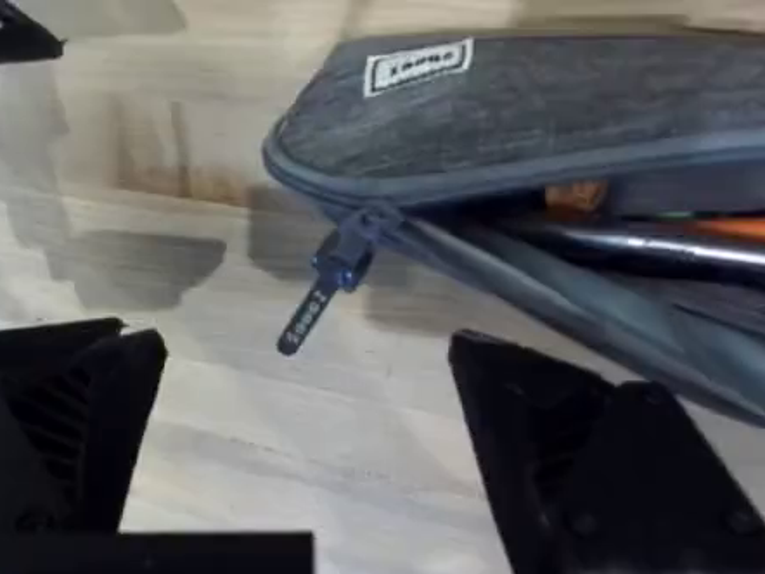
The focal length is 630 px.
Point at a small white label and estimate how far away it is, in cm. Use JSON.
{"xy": [405, 68], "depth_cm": 21.4}
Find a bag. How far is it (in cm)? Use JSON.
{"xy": [440, 123], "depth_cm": 18.9}
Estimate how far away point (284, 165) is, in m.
0.207
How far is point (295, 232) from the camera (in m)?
0.300
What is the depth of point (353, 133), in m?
0.201
